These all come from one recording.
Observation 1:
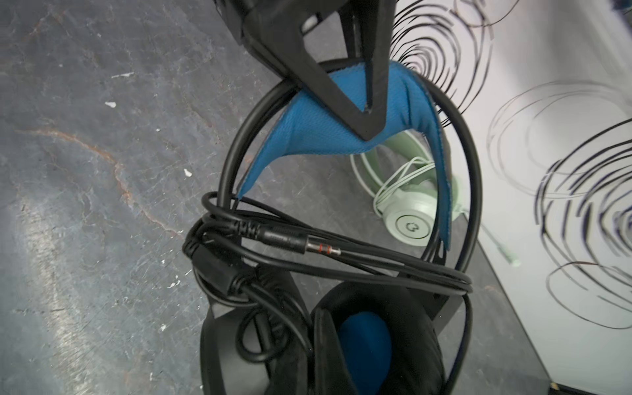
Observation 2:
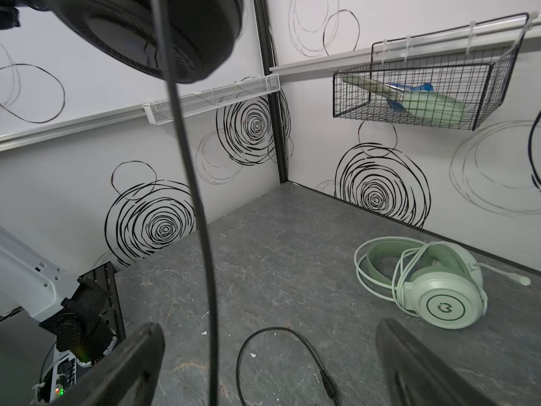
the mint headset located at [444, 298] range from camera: 37.2 cm
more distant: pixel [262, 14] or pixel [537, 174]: pixel [262, 14]
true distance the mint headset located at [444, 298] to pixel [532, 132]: 34.7 cm
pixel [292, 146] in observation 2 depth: 98.3 cm
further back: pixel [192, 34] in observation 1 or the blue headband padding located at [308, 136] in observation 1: pixel [192, 34] in observation 1
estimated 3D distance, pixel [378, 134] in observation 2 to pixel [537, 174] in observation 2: 33.2 cm
